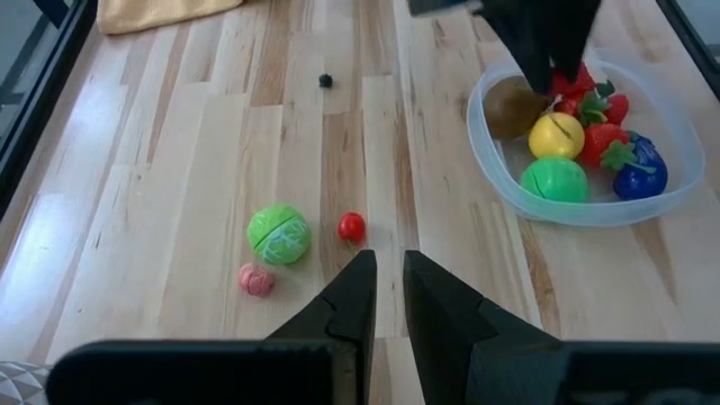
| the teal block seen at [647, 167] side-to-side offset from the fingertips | Can't see any teal block |
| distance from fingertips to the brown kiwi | 262 millimeters |
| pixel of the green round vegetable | [277, 234] |
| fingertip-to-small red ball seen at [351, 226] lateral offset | Left 20 millimeters |
